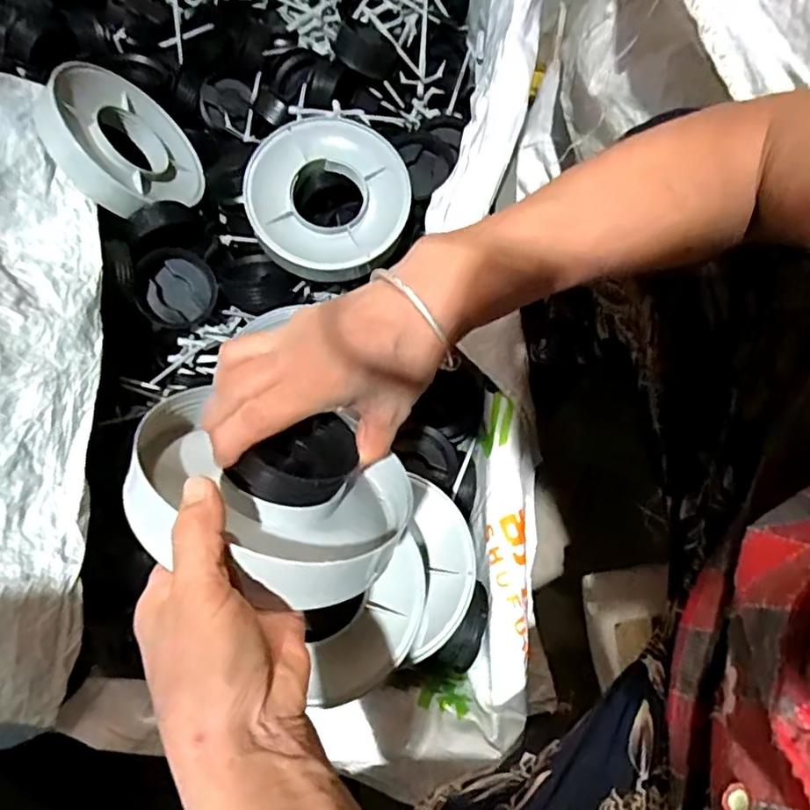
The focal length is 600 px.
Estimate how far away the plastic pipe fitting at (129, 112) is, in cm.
59.4
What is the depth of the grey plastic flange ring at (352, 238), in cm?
57.7
